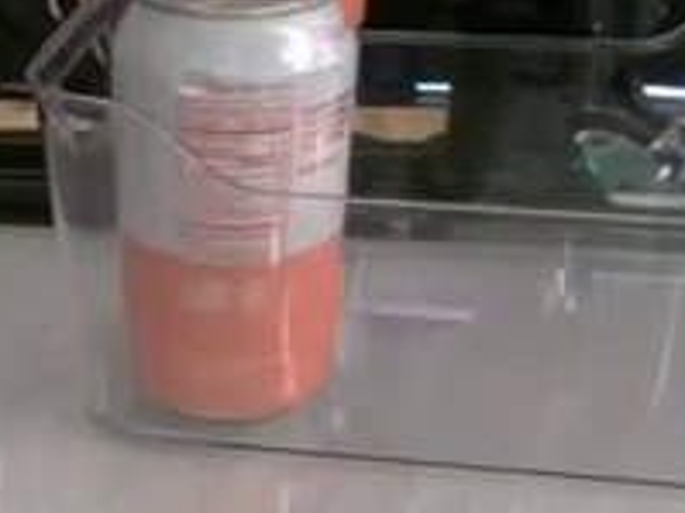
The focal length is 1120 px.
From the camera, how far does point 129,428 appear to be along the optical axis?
329 millimetres

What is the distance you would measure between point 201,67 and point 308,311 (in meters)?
0.07

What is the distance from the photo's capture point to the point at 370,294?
303 mm

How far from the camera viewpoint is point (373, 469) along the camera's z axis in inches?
12.72

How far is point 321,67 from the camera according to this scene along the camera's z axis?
29.0 centimetres

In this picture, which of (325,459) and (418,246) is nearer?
(418,246)

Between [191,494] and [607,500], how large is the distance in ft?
0.38

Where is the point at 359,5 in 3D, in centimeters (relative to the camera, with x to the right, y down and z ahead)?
(0.3, -7.2, 34.0)

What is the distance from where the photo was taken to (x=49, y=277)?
420mm

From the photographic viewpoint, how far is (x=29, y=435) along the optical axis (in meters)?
0.32

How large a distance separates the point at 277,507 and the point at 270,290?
5.9 cm

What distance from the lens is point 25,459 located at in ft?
1.02

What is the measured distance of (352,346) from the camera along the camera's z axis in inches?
12.21

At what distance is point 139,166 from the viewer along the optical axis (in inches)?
11.37

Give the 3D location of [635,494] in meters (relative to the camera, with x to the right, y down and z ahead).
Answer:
(0.080, 0.067, 0.323)

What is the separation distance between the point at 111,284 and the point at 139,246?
0.056 feet

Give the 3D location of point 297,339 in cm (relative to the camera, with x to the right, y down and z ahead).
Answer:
(-1.3, 2.3, 30.8)

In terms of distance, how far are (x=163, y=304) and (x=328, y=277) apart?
45mm

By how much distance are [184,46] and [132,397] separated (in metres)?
0.10
